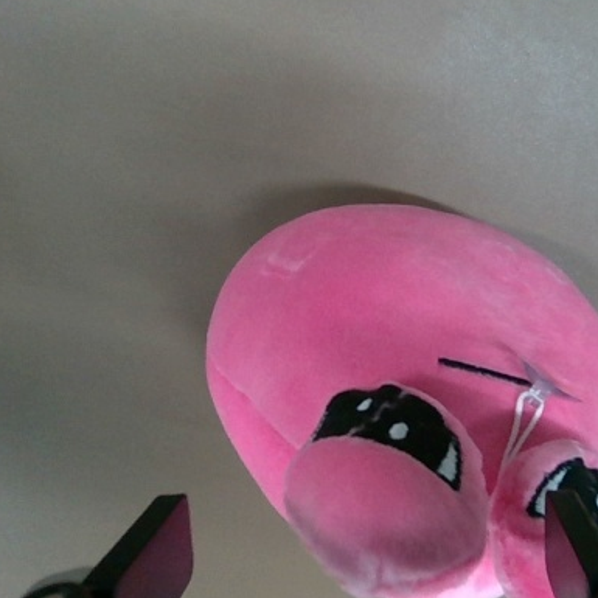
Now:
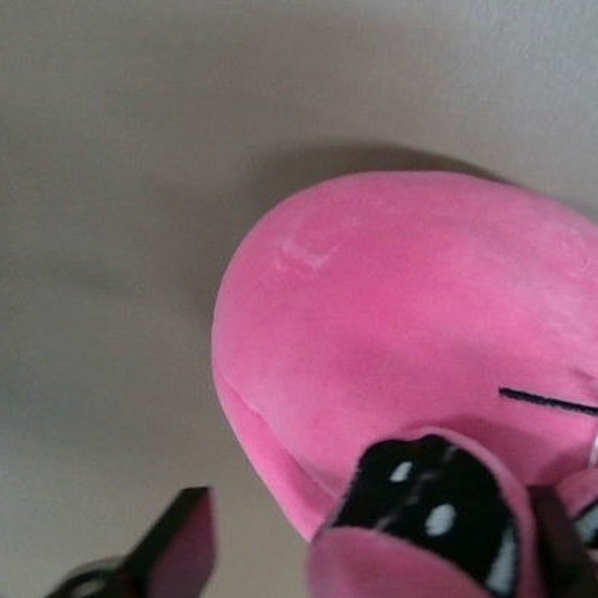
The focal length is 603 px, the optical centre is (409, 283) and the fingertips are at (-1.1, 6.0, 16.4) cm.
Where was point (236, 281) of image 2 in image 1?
[229, 290]
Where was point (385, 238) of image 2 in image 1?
[351, 246]
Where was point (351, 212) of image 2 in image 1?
[325, 230]
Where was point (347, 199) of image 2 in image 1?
[321, 222]
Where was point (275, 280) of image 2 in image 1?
[261, 283]
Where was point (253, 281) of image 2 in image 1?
[243, 287]
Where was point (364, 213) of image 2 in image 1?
[334, 230]
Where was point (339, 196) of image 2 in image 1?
[316, 220]
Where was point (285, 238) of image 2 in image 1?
[270, 253]
